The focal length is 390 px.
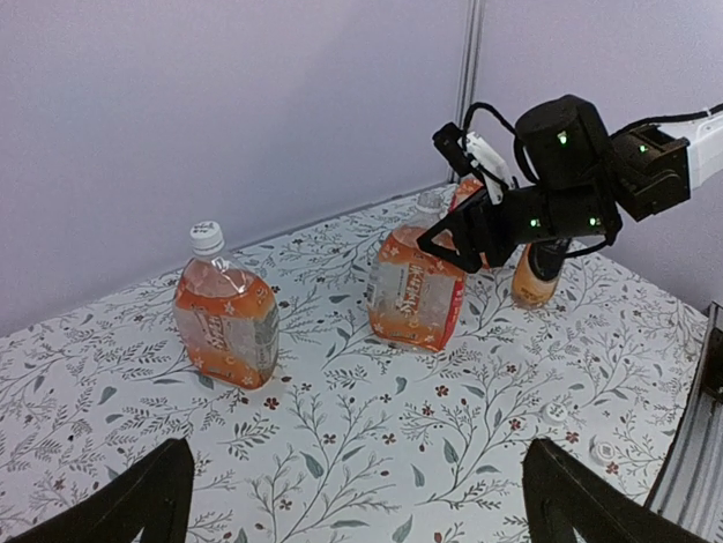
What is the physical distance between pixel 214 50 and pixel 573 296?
0.706 metres

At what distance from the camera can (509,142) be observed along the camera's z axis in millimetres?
897

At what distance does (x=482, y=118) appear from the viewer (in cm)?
93.1

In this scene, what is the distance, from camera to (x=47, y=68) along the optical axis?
14.05 inches

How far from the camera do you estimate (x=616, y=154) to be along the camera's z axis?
0.897 feet

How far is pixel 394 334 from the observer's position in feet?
1.617

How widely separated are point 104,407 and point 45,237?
278 millimetres

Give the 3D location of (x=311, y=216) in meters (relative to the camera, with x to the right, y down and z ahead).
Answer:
(-0.102, -0.111, 0.791)

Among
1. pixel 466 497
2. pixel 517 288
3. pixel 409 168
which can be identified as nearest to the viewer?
pixel 466 497

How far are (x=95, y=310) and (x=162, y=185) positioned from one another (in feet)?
0.734

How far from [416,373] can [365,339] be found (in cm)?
8.5

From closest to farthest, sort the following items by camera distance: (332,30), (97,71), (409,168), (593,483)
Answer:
(593,483), (97,71), (332,30), (409,168)

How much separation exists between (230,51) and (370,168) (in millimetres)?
404

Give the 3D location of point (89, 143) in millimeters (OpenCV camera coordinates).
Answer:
(-385, -180, 447)

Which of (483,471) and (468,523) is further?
(483,471)

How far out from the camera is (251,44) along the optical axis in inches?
21.10

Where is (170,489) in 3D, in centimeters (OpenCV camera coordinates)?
(-4.9, 5.6, 8.2)

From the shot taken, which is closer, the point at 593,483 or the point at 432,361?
the point at 593,483

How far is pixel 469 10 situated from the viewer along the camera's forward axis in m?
0.797

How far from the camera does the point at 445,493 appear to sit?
0.335 m

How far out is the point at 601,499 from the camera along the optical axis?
6.0 centimetres

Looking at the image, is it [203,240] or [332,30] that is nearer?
[203,240]

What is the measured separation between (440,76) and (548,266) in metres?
0.563
